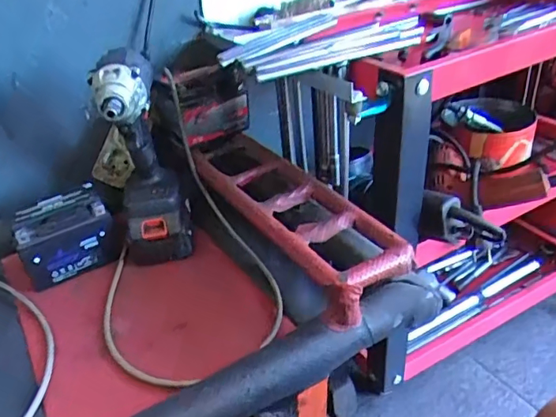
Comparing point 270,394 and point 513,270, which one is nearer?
point 270,394

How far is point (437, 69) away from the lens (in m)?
0.52

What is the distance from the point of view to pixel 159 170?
648 mm

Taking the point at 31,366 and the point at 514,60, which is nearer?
the point at 31,366

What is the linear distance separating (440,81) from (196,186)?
33.2cm

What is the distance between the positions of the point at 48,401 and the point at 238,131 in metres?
0.42

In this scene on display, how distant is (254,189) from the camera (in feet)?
2.14

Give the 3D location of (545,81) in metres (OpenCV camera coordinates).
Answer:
(0.559, -0.265, 1.056)

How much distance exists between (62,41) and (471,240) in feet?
1.87

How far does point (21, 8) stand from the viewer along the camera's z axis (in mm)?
605

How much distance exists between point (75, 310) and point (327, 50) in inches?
16.18

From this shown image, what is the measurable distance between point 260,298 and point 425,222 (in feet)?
0.79

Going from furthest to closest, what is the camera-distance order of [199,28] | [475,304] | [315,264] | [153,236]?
[475,304], [199,28], [153,236], [315,264]

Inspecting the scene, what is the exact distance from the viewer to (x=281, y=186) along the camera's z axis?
64.7 cm

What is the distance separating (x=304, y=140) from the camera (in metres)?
0.68

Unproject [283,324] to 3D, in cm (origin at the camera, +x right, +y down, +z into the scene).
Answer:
(0.5, 12.2, 53.4)

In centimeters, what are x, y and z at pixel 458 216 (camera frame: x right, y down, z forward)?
(21.6, 0.9, 60.5)

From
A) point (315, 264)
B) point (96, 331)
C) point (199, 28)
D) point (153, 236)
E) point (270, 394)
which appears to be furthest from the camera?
point (199, 28)

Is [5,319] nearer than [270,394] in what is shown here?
No

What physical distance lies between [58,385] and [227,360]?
166 millimetres

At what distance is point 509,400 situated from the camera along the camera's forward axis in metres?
0.81

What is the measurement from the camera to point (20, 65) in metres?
0.62

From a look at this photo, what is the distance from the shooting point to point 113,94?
0.50 metres
